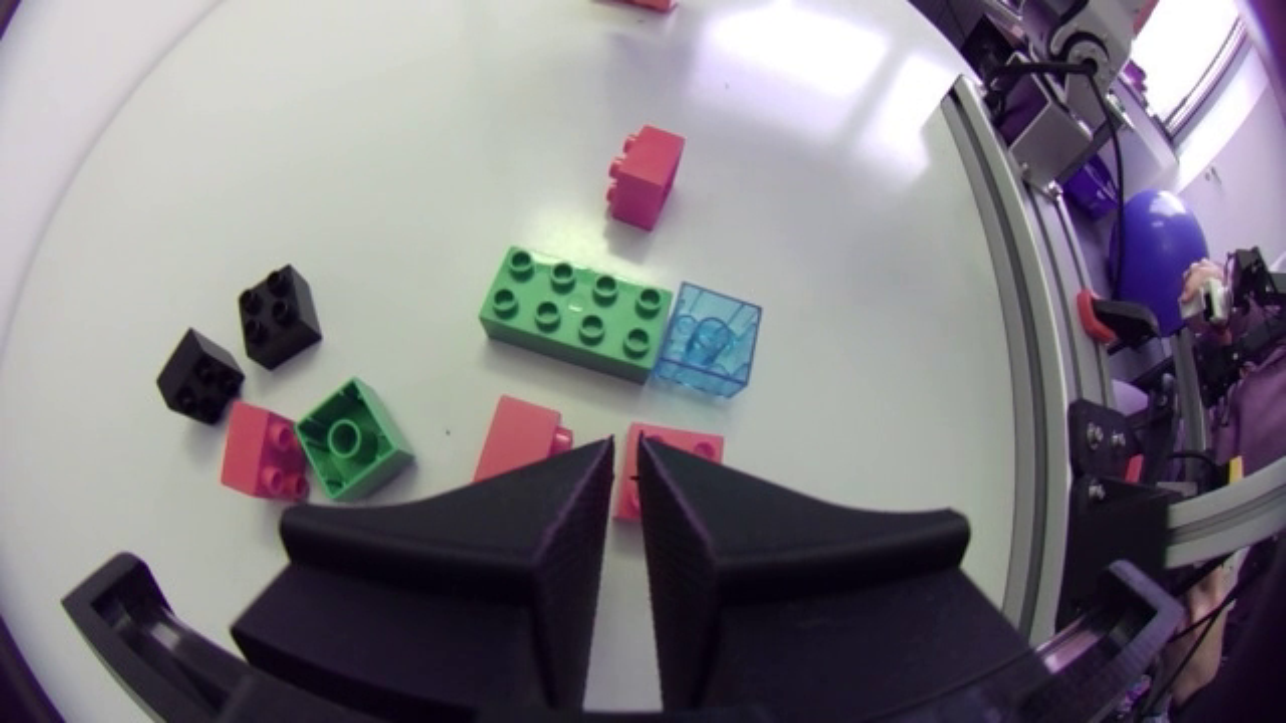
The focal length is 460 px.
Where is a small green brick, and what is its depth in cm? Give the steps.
Pixel: (565, 310)
Edges: (491, 289), (663, 340)
Span in the image = √((663 − 491)² + (340 − 289)²) = 179 px
Physical span ≈ 6.2 cm
Distance = focal length × physical span / span in the image = 460 × 6.2 / 179 = 15.9 cm
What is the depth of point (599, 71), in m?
0.241
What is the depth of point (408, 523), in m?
0.060
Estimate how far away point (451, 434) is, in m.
0.155
